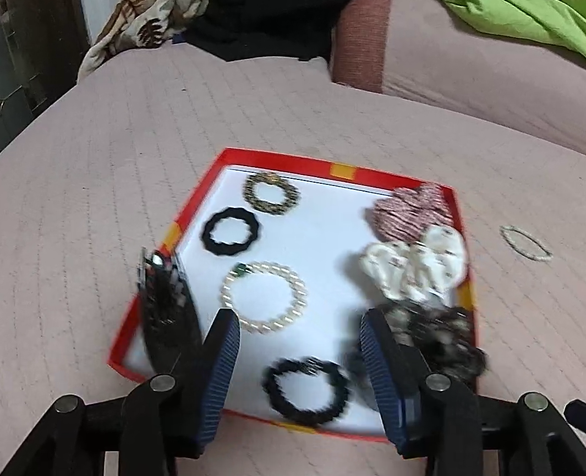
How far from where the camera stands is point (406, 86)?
556 mm

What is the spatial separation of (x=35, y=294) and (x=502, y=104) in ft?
2.512

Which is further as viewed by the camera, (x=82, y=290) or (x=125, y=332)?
(x=82, y=290)

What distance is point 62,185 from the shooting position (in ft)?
1.216

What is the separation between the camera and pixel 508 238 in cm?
33.7

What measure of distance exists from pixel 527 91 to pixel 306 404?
641mm

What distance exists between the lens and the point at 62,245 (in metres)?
0.307

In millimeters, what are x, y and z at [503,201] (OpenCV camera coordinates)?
(272, -46, 375)

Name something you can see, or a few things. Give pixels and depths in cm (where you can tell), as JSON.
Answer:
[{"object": "black beaded hair tie", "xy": [307, 389]}, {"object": "pearl bracelet", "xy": [264, 297]}, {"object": "red-rimmed white tray", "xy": [283, 160], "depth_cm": 36.7}, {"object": "black scalloped ring", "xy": [230, 233]}, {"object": "gold bracelet", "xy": [272, 191]}]

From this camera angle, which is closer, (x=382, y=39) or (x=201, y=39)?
(x=382, y=39)

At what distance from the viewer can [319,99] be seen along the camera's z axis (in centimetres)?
52.1

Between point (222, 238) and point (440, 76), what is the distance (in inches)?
19.45

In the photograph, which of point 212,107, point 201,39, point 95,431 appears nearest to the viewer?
point 95,431

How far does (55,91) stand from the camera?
80.7 centimetres

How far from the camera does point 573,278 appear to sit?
11.78 inches

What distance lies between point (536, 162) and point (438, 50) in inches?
10.27

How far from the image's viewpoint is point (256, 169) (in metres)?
0.376

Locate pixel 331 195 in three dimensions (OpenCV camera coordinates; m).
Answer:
(0.041, -0.045, 0.356)
